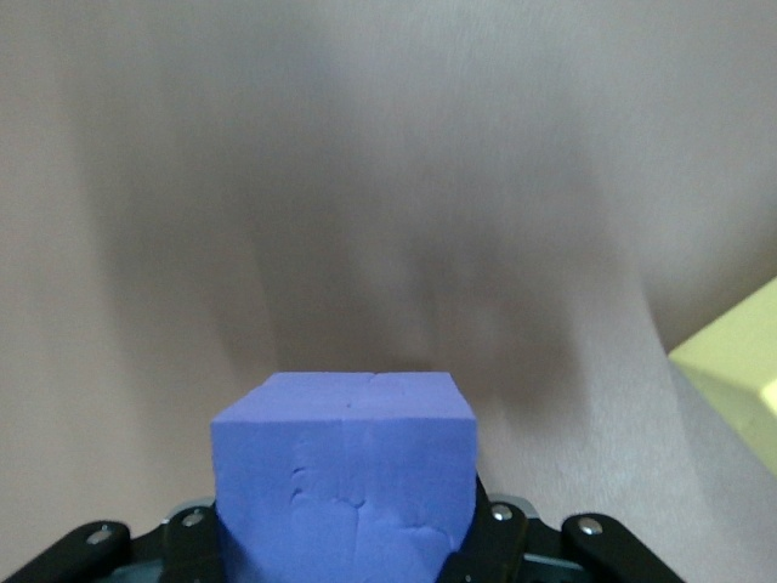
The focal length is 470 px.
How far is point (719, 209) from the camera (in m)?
0.160
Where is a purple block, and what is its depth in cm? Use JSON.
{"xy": [344, 468], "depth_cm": 10.0}
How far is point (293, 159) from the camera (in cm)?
20.1
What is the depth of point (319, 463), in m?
0.100
